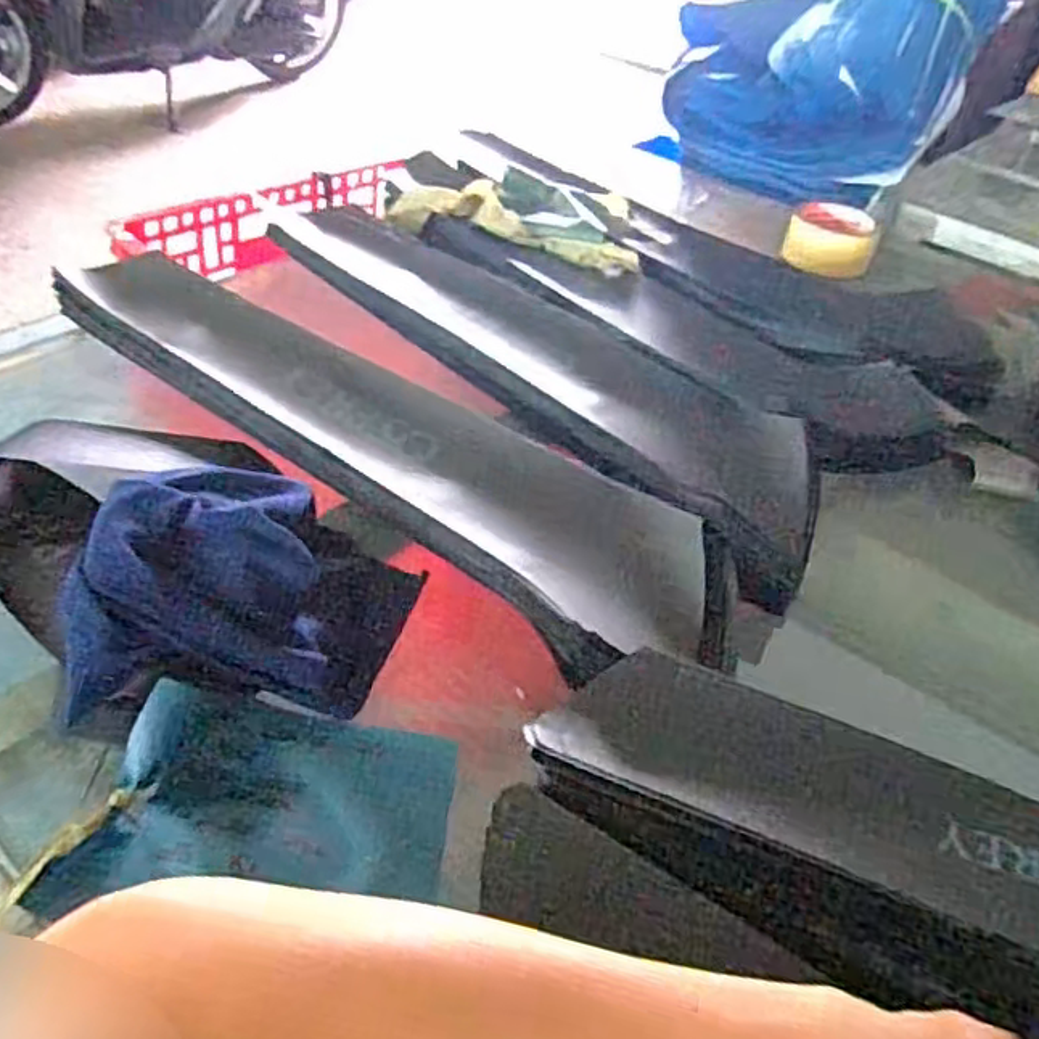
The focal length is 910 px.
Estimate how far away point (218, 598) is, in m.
0.47
